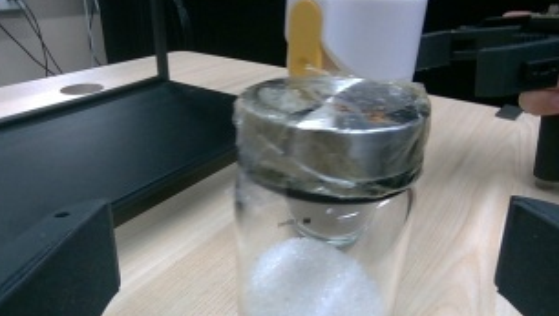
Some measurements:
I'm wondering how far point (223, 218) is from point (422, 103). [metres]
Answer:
~0.166 m
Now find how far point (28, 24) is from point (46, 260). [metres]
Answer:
~1.764 m
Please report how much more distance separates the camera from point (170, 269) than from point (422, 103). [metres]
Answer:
~0.089 m
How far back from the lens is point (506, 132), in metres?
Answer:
~0.424 m
